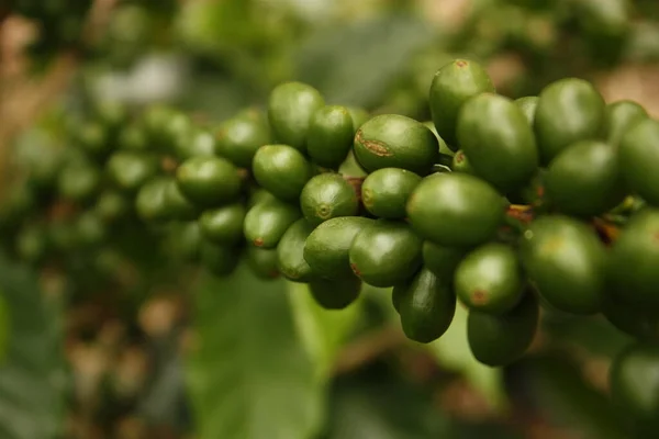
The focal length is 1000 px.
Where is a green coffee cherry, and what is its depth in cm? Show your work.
Position in the image: (456, 210)
Opposite edges: (408, 205), (504, 214)
Size in the image = √((504 − 408)² + (214 − 205)²) = 96 px
True size ≈ 1.4 cm
Distance from the camera = focal length × true size / size in the image = 1000 × 1.4 / 96 = 14.6 cm
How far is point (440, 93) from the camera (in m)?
0.163
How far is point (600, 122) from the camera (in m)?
0.152
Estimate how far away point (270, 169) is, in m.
0.178
